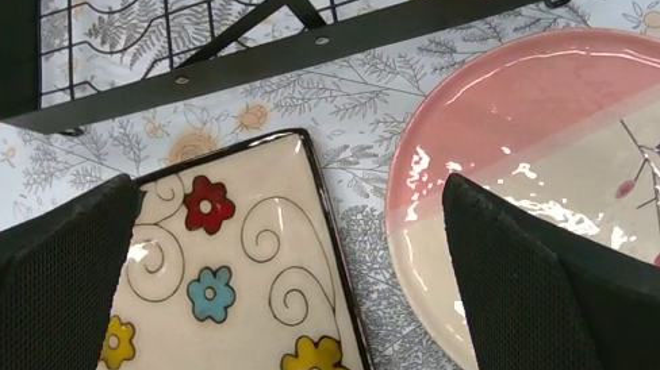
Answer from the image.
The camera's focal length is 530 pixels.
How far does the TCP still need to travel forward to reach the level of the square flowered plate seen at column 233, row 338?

around 2.7 centimetres

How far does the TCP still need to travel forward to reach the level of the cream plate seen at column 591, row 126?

around 10.6 centimetres

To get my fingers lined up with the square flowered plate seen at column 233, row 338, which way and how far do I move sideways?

left 3.6 centimetres

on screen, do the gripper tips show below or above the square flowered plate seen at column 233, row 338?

above

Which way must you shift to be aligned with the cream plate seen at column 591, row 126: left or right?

right

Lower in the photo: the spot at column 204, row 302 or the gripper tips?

the spot at column 204, row 302

